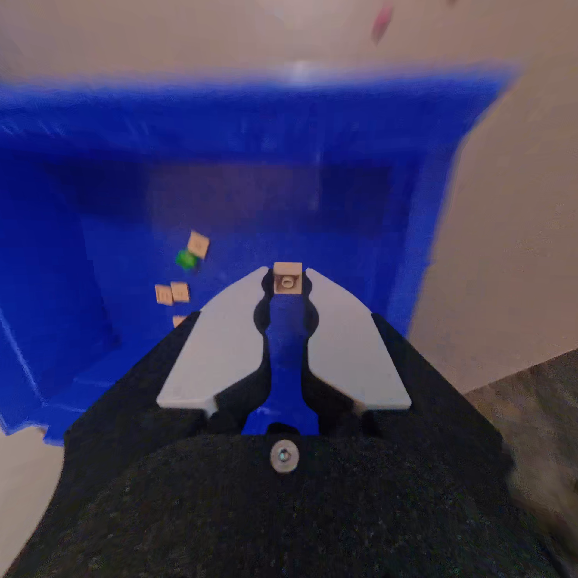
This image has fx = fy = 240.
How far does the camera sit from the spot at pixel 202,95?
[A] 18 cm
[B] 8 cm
[B] 8 cm
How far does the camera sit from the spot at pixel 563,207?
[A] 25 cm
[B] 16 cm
[B] 16 cm
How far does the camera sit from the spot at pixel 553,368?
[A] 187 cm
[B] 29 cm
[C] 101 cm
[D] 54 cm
[C] 101 cm
